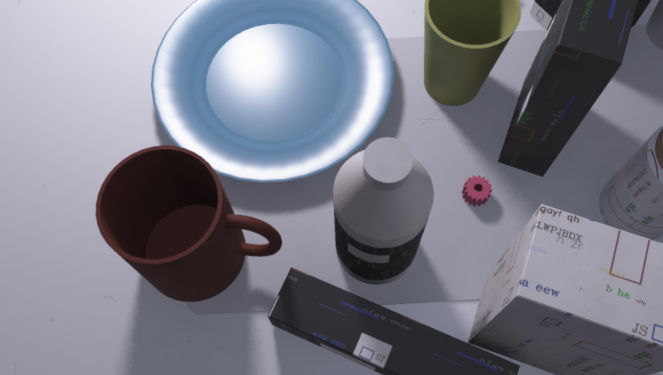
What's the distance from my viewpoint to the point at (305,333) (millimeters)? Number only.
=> 492
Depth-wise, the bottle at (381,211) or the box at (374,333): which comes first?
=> bottle
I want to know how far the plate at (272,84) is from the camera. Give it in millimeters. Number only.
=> 608
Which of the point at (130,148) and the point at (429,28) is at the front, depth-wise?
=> point at (429,28)
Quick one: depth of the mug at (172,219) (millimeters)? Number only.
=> 559
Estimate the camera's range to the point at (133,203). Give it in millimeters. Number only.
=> 502
